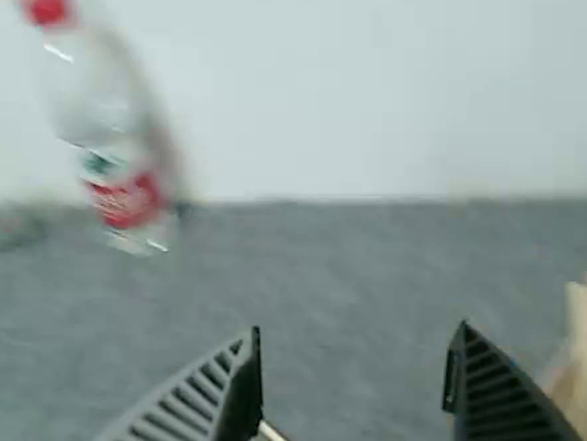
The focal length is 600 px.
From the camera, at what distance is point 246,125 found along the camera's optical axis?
530mm

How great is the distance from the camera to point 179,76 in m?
0.50

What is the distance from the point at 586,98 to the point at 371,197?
0.19 m

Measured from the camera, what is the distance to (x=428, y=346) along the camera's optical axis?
0.44m

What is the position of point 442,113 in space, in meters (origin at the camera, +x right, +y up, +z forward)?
(0.122, 0.087, 0.494)

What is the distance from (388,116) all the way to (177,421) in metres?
0.43

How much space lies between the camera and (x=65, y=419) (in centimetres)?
40.8

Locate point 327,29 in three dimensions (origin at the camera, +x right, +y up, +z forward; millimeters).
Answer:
(26, 144, 459)

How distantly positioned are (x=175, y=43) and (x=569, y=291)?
0.36 metres

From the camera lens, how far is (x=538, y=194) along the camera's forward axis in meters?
0.54

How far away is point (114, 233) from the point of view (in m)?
0.52

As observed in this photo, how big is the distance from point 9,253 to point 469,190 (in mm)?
400

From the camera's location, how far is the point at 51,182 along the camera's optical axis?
1.981ft

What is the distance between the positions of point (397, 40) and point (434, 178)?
13.7cm

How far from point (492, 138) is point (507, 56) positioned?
75mm

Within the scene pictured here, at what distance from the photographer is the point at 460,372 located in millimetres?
108

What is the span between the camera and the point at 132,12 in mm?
468

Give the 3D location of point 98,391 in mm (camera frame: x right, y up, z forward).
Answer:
(-135, -118, 421)
